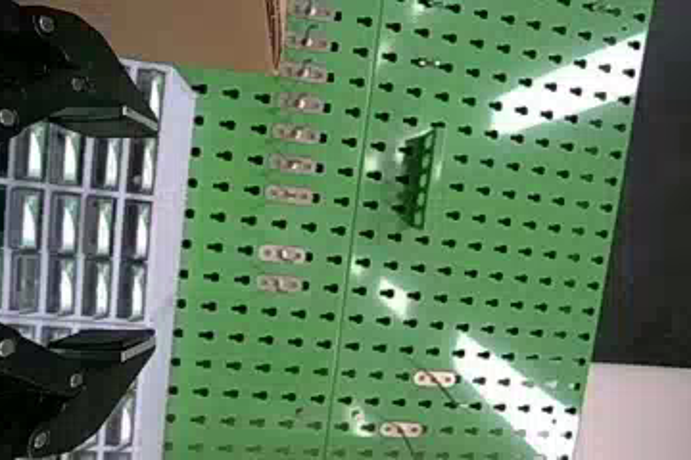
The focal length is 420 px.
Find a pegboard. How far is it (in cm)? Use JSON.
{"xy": [296, 345], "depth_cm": 73.7}
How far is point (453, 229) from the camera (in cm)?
75.3
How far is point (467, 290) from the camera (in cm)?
76.7
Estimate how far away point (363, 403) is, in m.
0.760
